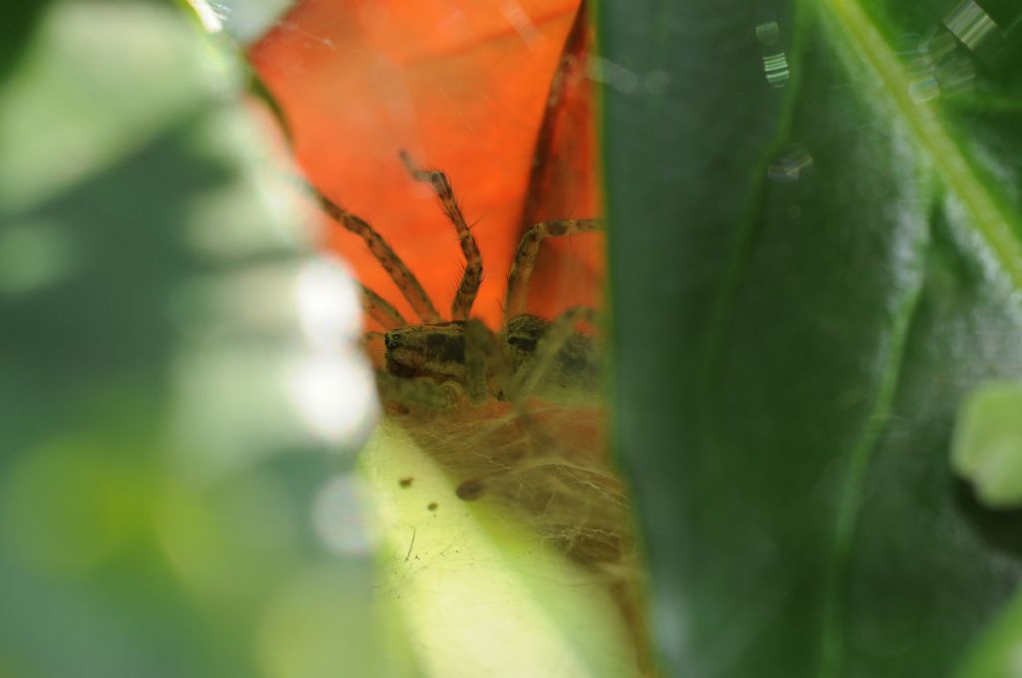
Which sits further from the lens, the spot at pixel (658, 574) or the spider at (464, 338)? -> The spider at (464, 338) is the more distant one.
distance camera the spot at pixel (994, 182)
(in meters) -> 0.057 m or so.
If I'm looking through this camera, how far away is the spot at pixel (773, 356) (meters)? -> 0.055 m, roughly.
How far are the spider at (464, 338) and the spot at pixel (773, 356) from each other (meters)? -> Roughly 0.029 m in a straight line.
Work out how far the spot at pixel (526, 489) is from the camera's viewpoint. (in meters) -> Around 0.070 m.
